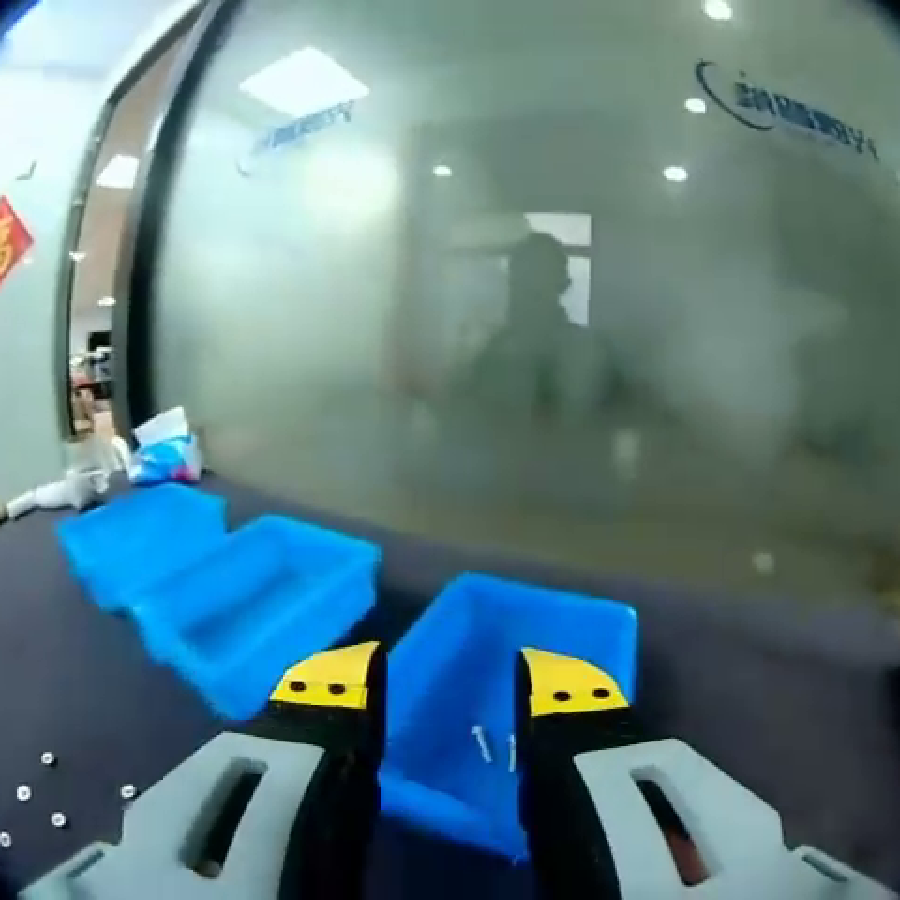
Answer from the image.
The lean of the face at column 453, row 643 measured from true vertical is 23 degrees.
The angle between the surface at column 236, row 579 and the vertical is 16 degrees.
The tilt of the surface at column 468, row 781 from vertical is 89 degrees.
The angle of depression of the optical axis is 14 degrees.
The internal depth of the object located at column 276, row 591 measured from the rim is 2.0 inches.
